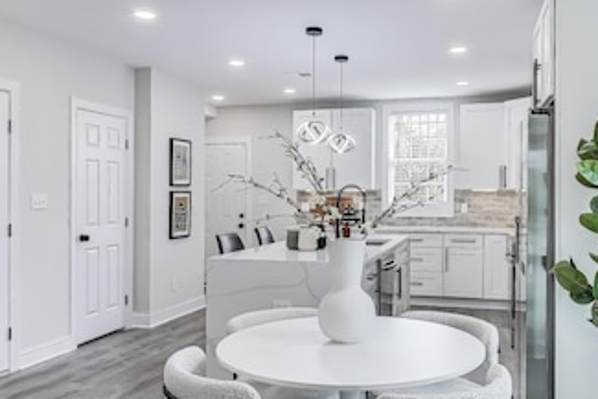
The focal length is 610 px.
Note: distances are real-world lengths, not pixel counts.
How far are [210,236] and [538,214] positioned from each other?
20.1 ft

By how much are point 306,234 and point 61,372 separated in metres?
2.10

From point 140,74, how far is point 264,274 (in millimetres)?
3099

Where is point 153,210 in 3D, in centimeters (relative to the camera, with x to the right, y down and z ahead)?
(-143, 13, 623)

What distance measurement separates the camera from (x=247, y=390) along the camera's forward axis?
173 centimetres

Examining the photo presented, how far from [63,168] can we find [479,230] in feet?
14.6

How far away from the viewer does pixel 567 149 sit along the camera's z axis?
2.79 m

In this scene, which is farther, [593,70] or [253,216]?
[253,216]

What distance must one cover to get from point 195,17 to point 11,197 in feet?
6.21

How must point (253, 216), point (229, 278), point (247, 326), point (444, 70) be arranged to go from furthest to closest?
1. point (253, 216)
2. point (444, 70)
3. point (229, 278)
4. point (247, 326)

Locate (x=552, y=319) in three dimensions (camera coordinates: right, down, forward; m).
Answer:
(1.26, 0.59, 2.87)

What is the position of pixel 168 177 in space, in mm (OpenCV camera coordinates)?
(-1331, -210, 6497)

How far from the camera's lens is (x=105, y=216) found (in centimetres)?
580

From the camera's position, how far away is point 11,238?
470 cm

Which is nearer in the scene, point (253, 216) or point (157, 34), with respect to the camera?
point (157, 34)

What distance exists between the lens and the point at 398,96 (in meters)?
7.51

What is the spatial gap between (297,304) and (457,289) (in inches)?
144

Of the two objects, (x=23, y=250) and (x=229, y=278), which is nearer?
(x=229, y=278)

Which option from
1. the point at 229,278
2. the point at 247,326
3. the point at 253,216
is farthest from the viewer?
the point at 253,216

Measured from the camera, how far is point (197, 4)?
4.17 metres

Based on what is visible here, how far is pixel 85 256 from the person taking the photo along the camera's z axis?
553 centimetres

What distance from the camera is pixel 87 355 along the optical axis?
5.10 meters

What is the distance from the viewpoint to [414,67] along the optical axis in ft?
19.2
